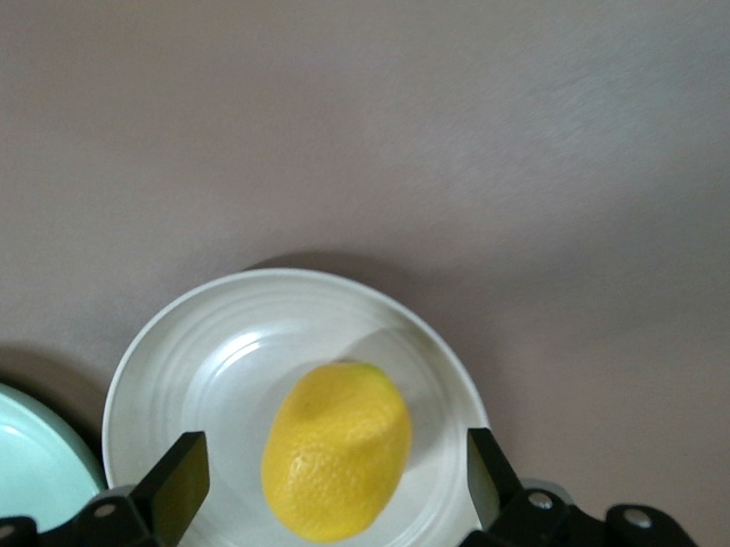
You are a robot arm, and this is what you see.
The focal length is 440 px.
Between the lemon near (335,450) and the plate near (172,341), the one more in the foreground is the lemon.
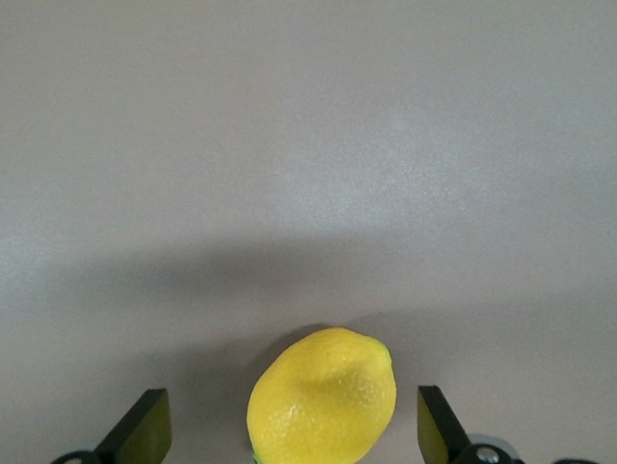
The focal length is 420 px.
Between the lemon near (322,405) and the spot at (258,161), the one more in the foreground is the lemon near (322,405).
